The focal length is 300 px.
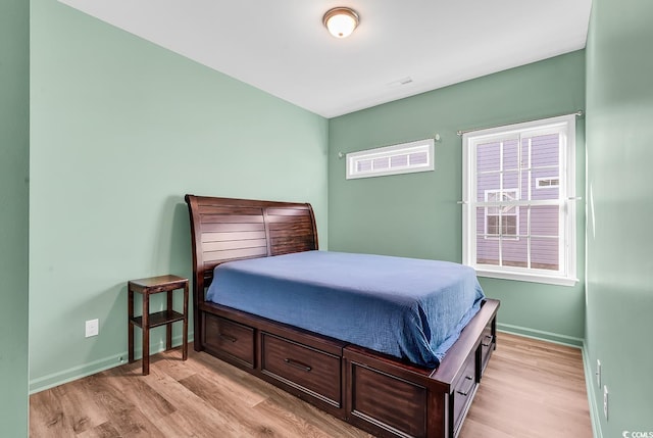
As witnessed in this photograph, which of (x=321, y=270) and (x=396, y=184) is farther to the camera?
(x=396, y=184)

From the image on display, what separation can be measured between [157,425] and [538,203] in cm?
358

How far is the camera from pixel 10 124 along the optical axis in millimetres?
685

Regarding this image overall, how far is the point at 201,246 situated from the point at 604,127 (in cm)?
293

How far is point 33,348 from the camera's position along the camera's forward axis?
2.04 m

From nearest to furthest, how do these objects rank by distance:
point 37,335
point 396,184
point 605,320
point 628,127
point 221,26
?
point 628,127 → point 605,320 → point 37,335 → point 221,26 → point 396,184

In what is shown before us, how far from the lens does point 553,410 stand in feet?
6.09

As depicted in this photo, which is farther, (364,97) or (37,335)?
(364,97)

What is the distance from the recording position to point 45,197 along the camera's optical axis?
6.91ft

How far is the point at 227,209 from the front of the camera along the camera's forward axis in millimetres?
3045

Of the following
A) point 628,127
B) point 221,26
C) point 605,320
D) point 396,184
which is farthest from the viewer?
point 396,184

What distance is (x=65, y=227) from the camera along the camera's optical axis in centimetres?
220

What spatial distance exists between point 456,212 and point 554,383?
1.79 m

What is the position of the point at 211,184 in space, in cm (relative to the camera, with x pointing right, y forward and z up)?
(-119, 313, 36)

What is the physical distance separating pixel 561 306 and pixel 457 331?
1.60m

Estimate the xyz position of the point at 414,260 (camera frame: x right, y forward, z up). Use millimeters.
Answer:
(854, 2922, -405)

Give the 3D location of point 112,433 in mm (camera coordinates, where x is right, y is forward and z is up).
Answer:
(-1170, 1653, -1173)

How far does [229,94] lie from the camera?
3.30 metres

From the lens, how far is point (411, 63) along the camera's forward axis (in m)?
3.06

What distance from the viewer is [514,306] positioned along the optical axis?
121 inches

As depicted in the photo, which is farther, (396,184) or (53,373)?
(396,184)

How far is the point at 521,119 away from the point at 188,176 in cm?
336

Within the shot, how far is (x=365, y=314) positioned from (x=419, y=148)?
8.72 ft
